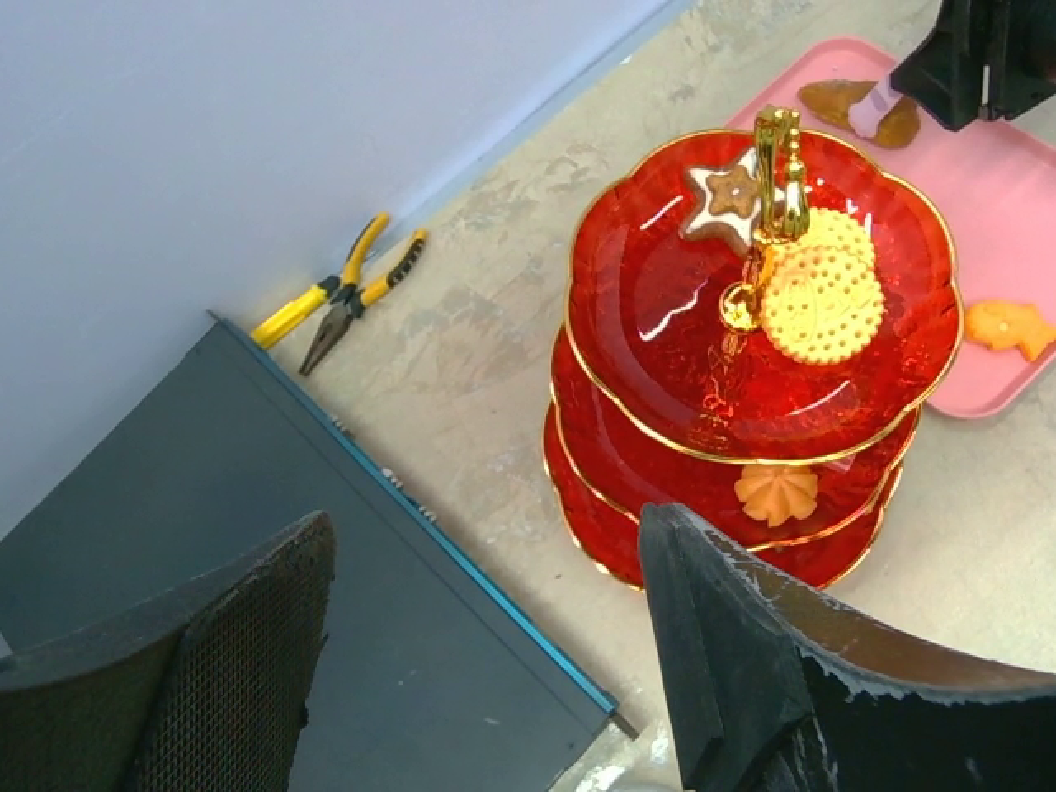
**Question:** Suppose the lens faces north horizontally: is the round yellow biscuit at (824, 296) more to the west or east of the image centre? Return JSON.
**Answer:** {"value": "east"}

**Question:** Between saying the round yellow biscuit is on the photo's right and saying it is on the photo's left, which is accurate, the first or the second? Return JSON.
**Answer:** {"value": "the first"}

